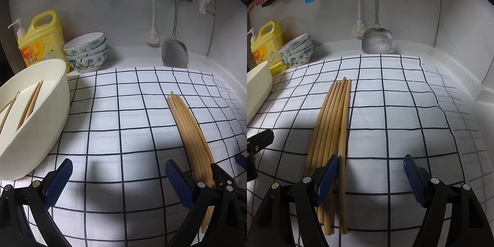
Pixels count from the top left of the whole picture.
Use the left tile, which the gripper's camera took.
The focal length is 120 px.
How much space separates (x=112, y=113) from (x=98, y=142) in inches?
2.27

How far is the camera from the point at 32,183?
0.057m

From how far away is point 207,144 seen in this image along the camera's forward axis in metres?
0.152

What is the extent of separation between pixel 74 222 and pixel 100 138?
12.5 centimetres

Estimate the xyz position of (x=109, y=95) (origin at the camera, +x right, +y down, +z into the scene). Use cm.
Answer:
(-2.8, -5.7, 22.8)

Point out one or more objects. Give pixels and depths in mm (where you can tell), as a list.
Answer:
- cream bowl (47, 121): 119 mm
- brush (152, 36): 292 mm
- yellow detergent bottle (41, 40)
- metal spatula (175, 51): 271 mm

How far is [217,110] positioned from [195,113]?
74 millimetres

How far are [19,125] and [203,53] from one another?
652 mm

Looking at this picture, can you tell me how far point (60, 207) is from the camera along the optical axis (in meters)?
0.103

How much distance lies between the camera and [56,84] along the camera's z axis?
12.2 cm

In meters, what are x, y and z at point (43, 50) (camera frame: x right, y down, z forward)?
(-0.212, -0.201, 0.214)

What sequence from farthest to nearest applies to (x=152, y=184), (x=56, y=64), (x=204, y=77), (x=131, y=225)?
(x=204, y=77), (x=56, y=64), (x=152, y=184), (x=131, y=225)

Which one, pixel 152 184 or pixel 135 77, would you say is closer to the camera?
pixel 152 184

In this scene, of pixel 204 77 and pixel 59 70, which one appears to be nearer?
pixel 59 70

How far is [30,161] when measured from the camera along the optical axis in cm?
10.7

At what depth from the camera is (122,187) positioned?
125mm

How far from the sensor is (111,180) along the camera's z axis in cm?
13.1

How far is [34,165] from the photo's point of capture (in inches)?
4.66
